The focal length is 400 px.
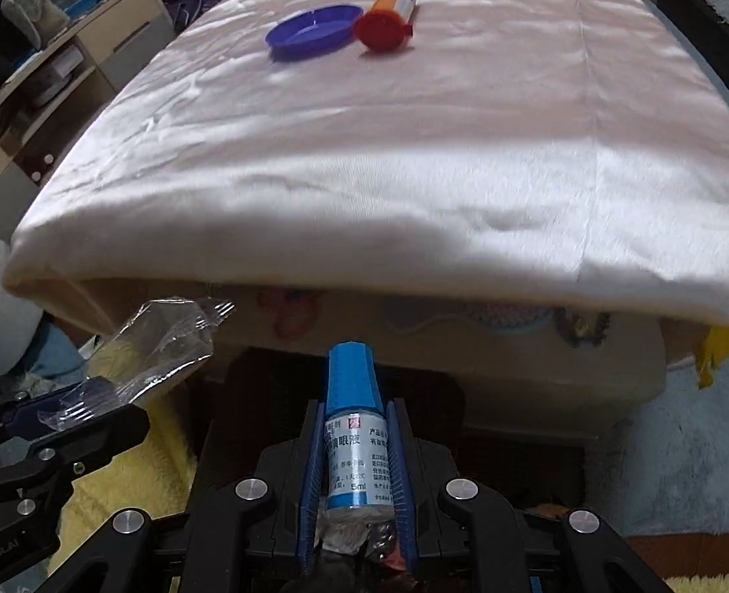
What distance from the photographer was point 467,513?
67mm

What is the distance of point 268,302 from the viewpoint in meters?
0.34

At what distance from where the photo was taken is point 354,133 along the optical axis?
182 millimetres

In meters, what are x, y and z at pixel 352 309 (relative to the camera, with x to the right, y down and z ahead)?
(-0.010, 0.010, 0.320)

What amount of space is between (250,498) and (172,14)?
80.71 inches

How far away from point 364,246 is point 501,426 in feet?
1.11

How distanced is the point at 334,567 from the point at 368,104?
18.38 inches

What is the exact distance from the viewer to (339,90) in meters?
0.21

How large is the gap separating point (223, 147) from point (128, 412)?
15.0 centimetres

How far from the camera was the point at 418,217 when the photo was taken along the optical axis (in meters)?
0.15

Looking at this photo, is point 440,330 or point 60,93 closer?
point 440,330

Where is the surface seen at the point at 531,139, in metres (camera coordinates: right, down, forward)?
(0.072, -0.068, 0.154)

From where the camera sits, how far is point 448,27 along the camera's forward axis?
0.23 m

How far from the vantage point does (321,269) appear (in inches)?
6.48

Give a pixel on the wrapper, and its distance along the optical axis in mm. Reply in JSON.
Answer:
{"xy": [168, 336], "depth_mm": 165}

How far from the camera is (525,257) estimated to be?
13.3 centimetres

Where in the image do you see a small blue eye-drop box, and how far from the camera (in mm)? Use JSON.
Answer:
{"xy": [353, 429], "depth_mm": 103}

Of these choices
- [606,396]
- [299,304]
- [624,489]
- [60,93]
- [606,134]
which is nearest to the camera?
[606,134]

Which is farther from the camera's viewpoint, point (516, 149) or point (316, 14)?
point (316, 14)
